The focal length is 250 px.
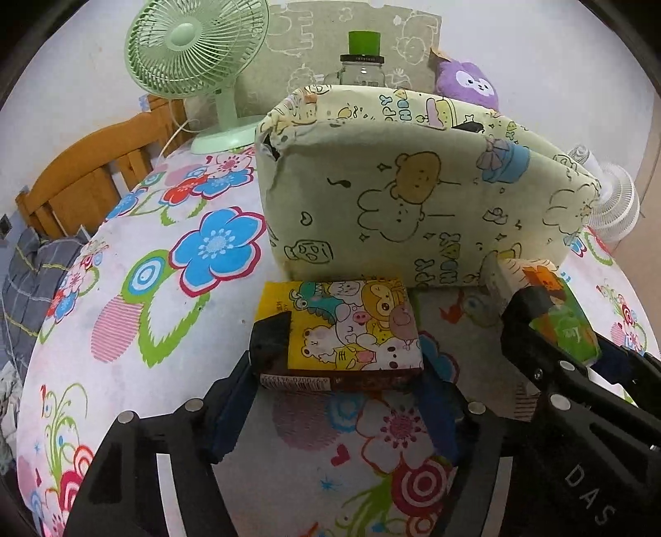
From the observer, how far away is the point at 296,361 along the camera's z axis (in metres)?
0.10

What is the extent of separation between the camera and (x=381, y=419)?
0.342 ft

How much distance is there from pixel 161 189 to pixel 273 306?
286mm

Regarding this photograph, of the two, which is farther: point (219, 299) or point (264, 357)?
point (219, 299)

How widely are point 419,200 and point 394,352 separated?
6.3cm

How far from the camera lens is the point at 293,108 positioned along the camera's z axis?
12.0 centimetres

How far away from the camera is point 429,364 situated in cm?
9.9

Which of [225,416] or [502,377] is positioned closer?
[225,416]

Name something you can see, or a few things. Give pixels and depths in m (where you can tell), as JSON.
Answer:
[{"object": "yellow cartoon-print tissue pack", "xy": [342, 330], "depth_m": 0.107}, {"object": "pale cartoon-print fabric bin", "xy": [413, 206], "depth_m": 0.097}, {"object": "wooden chair", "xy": [83, 174]}, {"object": "green lid", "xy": [364, 43]}, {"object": "green fan", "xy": [193, 45]}, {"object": "flowered tablecloth", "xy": [144, 289], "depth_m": 0.155}]

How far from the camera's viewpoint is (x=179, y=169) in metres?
0.30

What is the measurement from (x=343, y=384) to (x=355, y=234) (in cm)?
6.3

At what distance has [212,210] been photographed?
21.4 centimetres

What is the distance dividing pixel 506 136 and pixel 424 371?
0.22 meters

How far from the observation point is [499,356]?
12.0 cm

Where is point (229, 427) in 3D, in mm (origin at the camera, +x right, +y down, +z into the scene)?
(-35, 46, 71)

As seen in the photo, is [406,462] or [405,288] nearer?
[406,462]

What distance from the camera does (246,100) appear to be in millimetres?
407

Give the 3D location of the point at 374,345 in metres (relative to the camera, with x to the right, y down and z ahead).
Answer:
(0.017, 0.023, 0.103)
